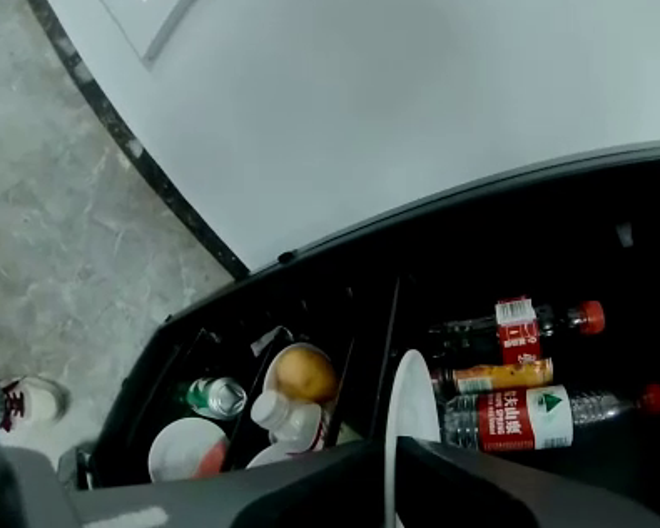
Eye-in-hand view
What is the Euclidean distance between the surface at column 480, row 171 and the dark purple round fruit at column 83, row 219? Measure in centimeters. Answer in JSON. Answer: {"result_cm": null}
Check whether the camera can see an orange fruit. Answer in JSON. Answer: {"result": true}
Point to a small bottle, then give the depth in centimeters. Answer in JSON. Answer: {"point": [213, 395], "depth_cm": 33.5}
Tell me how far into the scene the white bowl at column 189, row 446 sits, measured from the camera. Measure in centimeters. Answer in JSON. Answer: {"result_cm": 35.2}
